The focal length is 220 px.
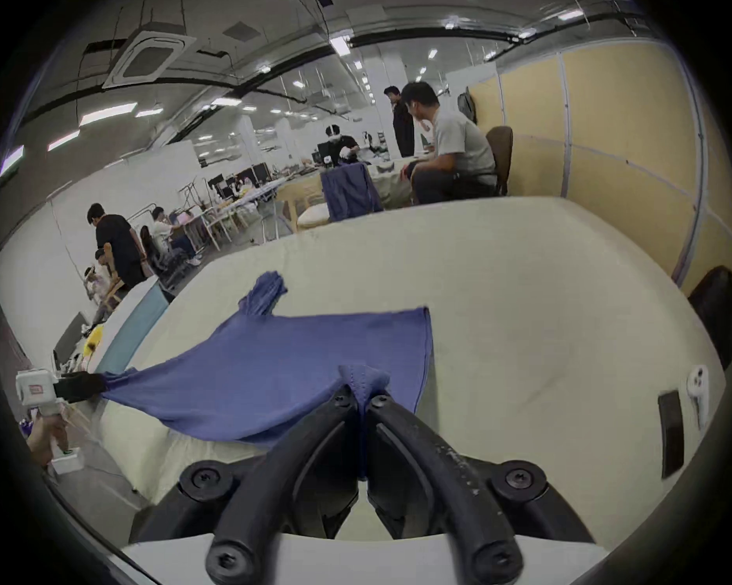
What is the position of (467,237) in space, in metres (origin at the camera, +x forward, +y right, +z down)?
(0.602, 0.302, -0.161)

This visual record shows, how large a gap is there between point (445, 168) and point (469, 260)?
0.79 meters

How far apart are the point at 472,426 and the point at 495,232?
1.859 ft

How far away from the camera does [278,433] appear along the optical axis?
0.847 feet

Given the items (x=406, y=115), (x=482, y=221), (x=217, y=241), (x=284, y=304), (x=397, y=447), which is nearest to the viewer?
(x=397, y=447)

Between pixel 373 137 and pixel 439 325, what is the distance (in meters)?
7.17

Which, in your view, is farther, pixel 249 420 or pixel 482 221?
pixel 482 221

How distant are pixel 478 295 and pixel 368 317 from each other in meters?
0.23

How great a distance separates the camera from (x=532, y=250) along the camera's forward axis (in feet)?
1.58

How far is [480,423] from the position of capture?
0.784 ft

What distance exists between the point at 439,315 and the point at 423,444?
0.37m

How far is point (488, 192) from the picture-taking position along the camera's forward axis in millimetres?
1106

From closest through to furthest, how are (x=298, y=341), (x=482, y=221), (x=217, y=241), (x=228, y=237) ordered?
(x=298, y=341) → (x=482, y=221) → (x=228, y=237) → (x=217, y=241)

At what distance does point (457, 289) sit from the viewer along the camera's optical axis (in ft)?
1.48

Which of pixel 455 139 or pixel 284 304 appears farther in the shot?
pixel 455 139

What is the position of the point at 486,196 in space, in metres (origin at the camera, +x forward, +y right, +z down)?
(1.121, 0.717, -0.569)

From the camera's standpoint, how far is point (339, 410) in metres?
0.08

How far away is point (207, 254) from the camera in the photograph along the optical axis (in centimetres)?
345.9

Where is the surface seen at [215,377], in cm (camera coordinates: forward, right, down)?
(38.4, -32.1, 18.3)

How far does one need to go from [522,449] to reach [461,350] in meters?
0.19

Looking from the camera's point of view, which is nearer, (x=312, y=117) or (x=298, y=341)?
(x=298, y=341)

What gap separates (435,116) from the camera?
973 millimetres

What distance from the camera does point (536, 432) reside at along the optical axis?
7.76 inches
